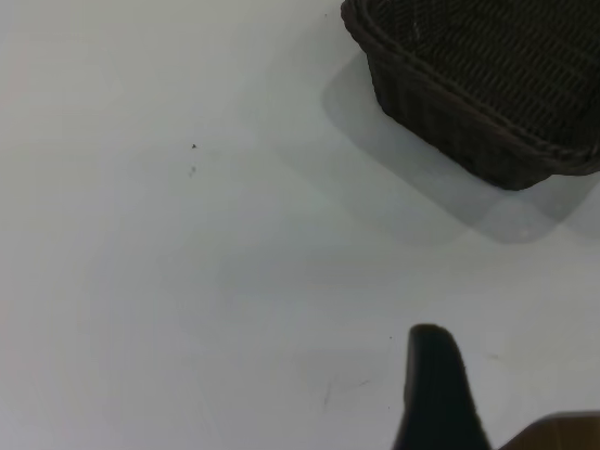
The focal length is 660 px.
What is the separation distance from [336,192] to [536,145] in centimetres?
15.6

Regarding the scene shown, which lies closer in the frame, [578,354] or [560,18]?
[578,354]

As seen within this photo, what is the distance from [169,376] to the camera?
0.429 meters

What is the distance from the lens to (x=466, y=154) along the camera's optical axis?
463mm

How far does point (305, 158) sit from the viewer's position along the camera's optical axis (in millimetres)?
500

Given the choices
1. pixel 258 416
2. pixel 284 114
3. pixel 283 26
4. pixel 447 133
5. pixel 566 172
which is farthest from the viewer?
pixel 283 26

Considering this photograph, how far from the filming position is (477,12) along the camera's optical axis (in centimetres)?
52.9

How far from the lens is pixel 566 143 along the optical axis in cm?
47.1

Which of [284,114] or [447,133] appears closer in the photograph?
[447,133]

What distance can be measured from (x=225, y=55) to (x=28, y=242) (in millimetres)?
211

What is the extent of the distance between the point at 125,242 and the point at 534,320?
0.933 ft

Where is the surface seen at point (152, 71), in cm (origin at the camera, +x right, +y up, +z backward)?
(-11.9, 12.5, -54.1)

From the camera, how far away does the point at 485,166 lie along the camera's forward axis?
1.494ft

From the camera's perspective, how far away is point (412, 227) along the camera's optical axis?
0.472m

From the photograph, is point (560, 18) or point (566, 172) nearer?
point (566, 172)

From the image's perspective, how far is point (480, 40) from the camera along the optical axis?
0.517 meters

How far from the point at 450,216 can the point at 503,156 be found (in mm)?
68

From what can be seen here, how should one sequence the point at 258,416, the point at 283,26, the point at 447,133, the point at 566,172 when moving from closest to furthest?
the point at 566,172 < the point at 258,416 < the point at 447,133 < the point at 283,26

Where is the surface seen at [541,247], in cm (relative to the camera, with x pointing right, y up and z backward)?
(16.8, -1.6, -46.2)

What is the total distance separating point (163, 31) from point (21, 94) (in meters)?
0.124

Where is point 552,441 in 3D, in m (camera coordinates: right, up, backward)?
(0.153, -0.132, -0.405)

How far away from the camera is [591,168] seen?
0.374m

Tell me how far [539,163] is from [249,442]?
0.240m
